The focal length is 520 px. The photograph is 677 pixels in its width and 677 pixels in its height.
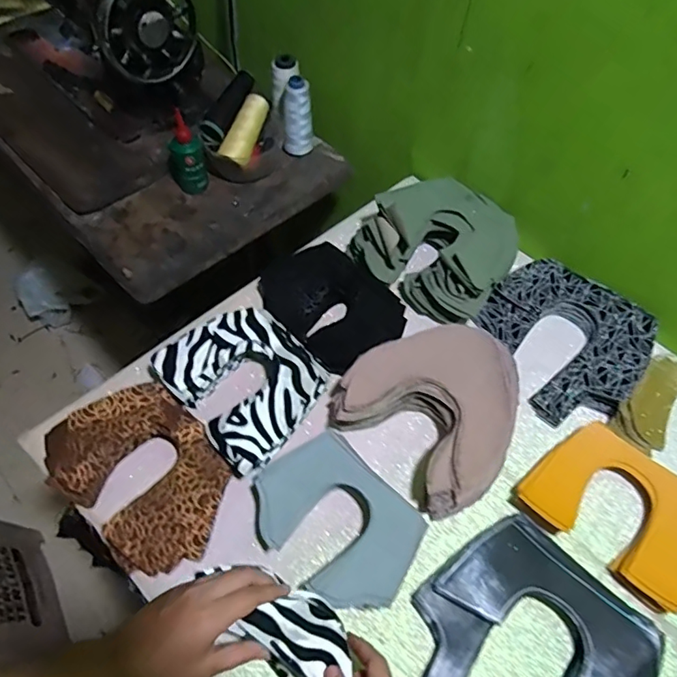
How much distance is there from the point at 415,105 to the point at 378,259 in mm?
236

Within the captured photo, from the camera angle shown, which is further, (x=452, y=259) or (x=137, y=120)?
(x=137, y=120)

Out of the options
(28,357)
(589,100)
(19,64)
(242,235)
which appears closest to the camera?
(589,100)

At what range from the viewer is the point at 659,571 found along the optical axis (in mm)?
476

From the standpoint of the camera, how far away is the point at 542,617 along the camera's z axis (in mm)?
474

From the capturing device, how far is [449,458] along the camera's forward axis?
0.50 metres

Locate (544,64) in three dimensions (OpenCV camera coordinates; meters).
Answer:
(0.217, -0.290, 0.550)

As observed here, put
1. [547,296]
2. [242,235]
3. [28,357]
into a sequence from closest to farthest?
[547,296] → [242,235] → [28,357]

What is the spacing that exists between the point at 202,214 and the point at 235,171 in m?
0.08

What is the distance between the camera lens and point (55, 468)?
504mm

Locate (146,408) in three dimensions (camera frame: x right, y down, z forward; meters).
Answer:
(-0.198, 0.072, 0.537)

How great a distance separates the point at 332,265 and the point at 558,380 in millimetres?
295

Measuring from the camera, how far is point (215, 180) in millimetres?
751

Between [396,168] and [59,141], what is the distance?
503mm

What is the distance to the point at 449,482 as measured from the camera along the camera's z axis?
48.9cm

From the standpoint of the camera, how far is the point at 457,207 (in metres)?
0.66

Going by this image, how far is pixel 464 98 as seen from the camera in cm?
64.0

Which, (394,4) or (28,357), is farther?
(28,357)

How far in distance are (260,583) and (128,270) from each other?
44.3cm

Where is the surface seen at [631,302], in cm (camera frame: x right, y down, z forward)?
(35.0, -4.3, 62.1)

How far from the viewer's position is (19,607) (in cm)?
92.0

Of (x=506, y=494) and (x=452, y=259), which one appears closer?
(x=506, y=494)

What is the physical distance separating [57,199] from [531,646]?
0.79 metres
